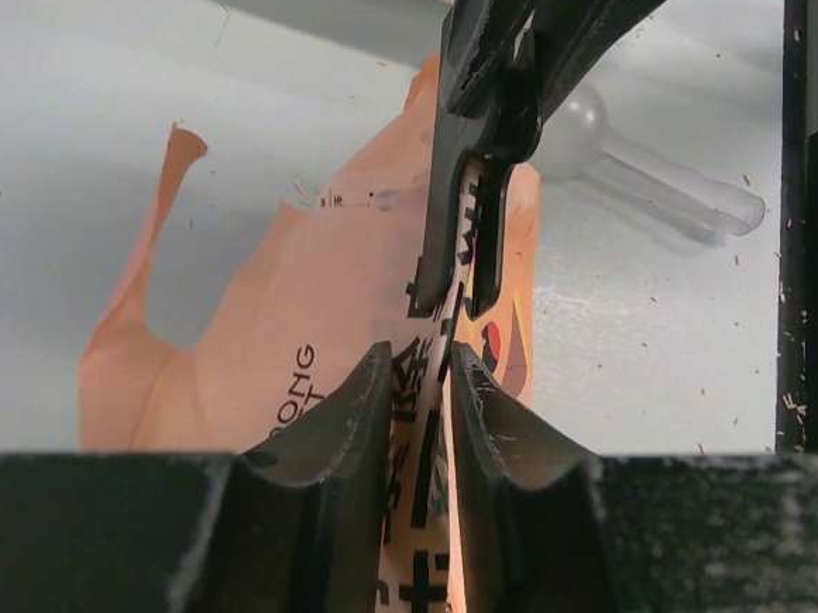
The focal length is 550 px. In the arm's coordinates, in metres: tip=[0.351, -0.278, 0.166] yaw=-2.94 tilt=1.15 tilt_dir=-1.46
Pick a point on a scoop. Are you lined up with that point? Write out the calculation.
Scoop: at (580, 147)
Spot straight below the gripper: (419, 344)
Error right in the picture: about 0.125 m
Error up in the picture: about 0.144 m
Picture right, in the arm's axes = (cos(yaw), sin(yaw)) = (cos(-2.94), sin(-2.94)) = (-0.980, -0.200)
Picture up, in the arm's axes = (-sin(yaw), cos(yaw)) = (0.200, -0.980)
Move = error right * picture right + error up * picture up = 0.125 * (-0.980, -0.200) + 0.144 * (0.200, -0.980) = (-0.094, -0.166) m
New position = tip + move = (0.351, -0.278) + (-0.094, -0.166) = (0.257, -0.444) m
Length of the move = sqrt((-0.094)^2 + (-0.166)^2) = 0.191 m
Lined up (within 0.02 m)? 0.191 >= 0.02, so no
